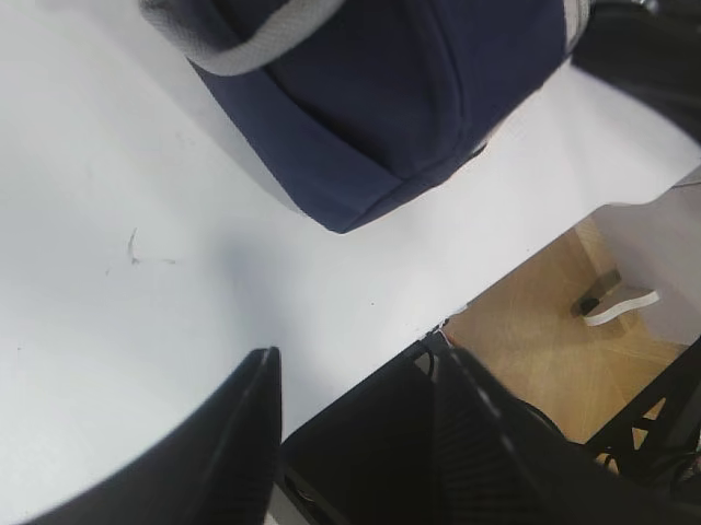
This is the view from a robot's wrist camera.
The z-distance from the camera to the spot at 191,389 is 33.8 centimeters.
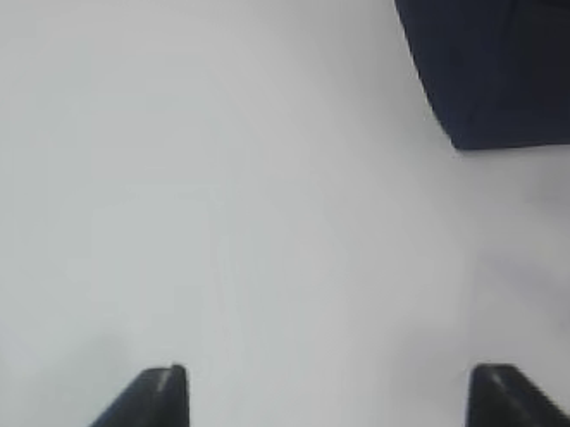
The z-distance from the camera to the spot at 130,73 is 47.3 centimeters.
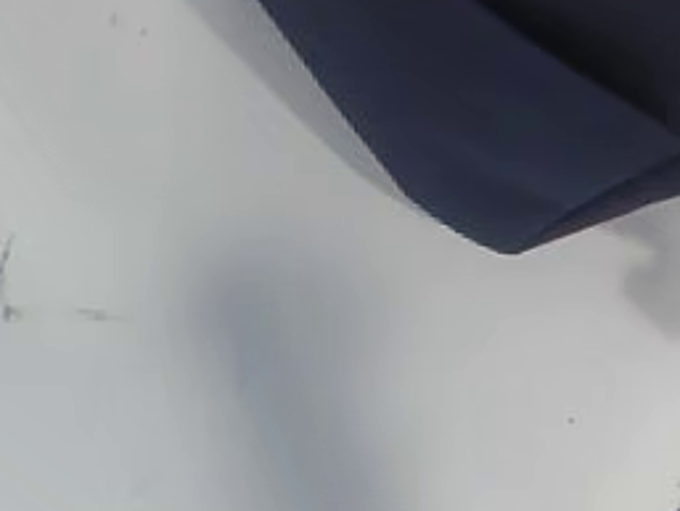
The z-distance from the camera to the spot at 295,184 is 36.0 centimeters.
